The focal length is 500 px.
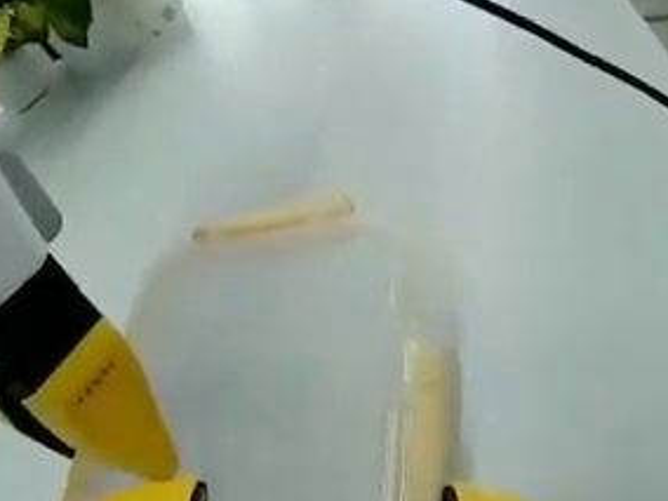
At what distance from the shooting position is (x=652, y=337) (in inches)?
6.72

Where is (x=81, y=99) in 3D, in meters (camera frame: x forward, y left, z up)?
(0.558, 0.322, 0.193)

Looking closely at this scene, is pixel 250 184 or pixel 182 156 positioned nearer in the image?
pixel 250 184

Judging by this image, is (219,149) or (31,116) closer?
(219,149)

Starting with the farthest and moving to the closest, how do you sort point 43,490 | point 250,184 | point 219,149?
point 219,149, point 250,184, point 43,490

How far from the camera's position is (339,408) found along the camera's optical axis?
204 millimetres

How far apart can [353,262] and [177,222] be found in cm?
13.6

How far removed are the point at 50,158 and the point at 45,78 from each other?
0.263 meters

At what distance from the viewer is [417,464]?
17.8 cm

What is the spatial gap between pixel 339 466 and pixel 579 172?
182 millimetres

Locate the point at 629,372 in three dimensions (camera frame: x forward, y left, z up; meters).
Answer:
(0.167, -0.116, -0.048)

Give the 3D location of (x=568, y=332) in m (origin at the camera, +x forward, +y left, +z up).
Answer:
(0.187, -0.096, -0.034)

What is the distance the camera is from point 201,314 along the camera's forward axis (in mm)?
263

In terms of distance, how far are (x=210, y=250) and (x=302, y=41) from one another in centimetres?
23.1

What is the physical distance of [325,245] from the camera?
262mm

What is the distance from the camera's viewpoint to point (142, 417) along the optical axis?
0.111 metres

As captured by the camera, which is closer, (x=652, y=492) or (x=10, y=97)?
(x=652, y=492)

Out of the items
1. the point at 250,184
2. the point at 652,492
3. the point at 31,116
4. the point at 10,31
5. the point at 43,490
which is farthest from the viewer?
the point at 31,116

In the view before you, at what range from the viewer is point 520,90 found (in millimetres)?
283

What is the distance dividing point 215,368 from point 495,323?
13.5cm

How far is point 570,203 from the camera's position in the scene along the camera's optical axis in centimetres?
22.3

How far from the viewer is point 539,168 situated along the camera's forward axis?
243 millimetres

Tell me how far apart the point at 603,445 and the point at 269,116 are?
30.4 centimetres
